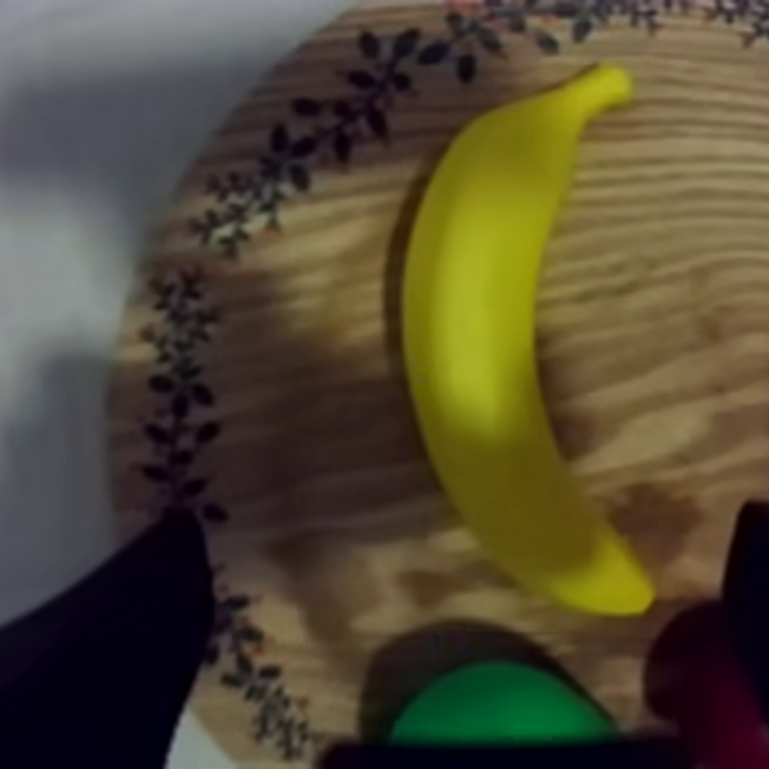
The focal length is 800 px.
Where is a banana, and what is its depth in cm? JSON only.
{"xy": [500, 391], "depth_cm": 19.2}
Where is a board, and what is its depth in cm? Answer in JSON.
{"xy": [696, 307], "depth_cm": 23.6}
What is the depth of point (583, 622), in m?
0.247
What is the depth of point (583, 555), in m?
0.209
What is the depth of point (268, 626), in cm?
23.0
